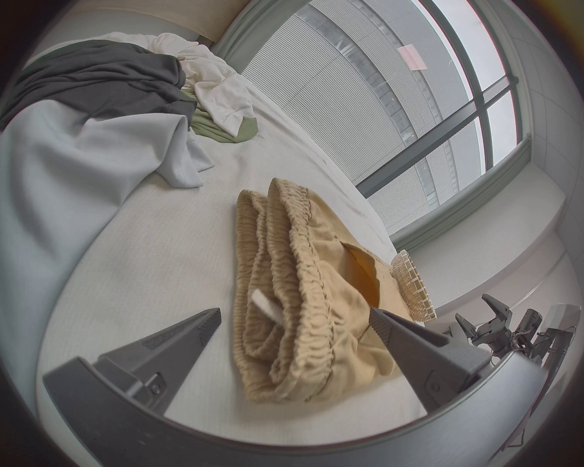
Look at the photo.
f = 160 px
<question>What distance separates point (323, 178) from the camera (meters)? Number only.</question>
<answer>0.428</answer>
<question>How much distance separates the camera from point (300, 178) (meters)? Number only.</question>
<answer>0.305</answer>
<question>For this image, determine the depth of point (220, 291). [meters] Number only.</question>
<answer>0.093</answer>
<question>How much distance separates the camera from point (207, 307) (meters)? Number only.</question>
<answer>0.082</answer>
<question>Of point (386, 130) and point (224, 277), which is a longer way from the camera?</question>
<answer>point (386, 130)</answer>
